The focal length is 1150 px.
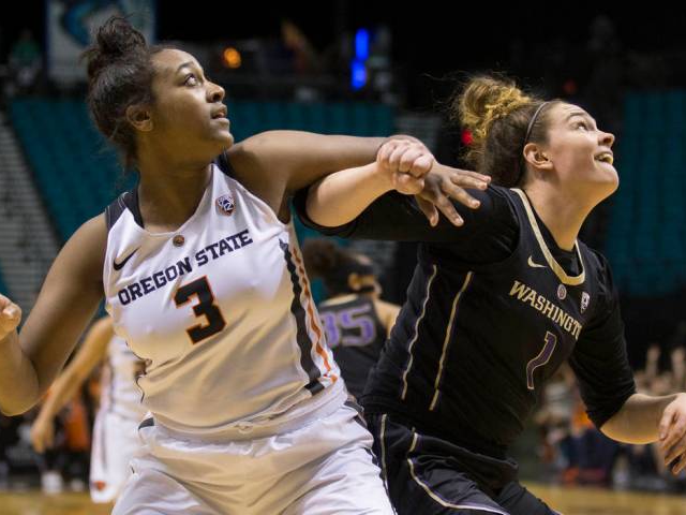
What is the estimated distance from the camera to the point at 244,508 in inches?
111

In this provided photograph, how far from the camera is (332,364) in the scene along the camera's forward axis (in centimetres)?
298

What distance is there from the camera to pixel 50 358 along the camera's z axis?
9.80ft

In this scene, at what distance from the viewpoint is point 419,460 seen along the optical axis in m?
3.05

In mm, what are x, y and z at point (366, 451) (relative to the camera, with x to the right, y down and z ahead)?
(58, 488, 2907)

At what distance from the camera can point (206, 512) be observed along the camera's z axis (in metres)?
2.82

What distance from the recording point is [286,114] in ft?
57.5

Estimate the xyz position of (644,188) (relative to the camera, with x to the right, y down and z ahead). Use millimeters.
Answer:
(4002, -917, 15343)

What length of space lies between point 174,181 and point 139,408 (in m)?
3.52

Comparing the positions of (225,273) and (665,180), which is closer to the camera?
(225,273)

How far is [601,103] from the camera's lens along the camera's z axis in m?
15.7

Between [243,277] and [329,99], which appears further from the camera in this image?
[329,99]

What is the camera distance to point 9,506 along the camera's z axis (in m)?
9.47

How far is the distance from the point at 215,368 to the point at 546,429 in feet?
34.7

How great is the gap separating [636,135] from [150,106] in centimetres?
1398

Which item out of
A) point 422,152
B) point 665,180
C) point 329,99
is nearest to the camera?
point 422,152

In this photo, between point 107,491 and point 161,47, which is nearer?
point 161,47

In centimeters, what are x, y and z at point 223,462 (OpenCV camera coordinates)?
(-29, 50, 278)

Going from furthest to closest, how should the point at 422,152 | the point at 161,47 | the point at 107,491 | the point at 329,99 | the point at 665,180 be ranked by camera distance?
the point at 329,99 → the point at 665,180 → the point at 107,491 → the point at 161,47 → the point at 422,152

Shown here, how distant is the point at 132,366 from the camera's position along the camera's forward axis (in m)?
6.33

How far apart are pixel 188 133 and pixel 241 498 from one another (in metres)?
0.90

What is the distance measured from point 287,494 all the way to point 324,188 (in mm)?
751

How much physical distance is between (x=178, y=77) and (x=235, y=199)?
1.09 feet
